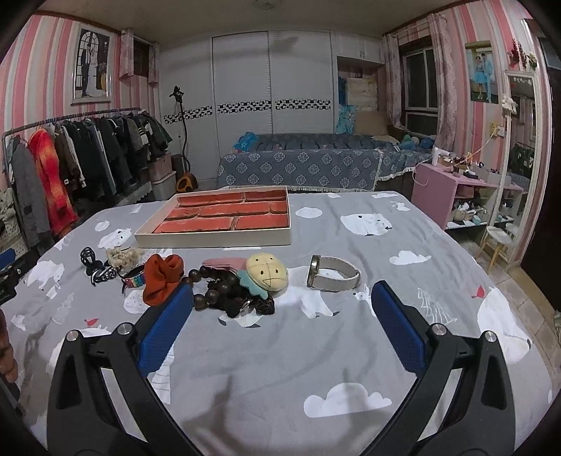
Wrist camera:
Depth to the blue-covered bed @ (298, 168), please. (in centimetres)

158.5

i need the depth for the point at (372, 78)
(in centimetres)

292.7

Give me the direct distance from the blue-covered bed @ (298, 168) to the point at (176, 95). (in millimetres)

2305

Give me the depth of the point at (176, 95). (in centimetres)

244.5

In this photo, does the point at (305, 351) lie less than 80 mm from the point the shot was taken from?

no

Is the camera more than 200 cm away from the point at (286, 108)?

yes

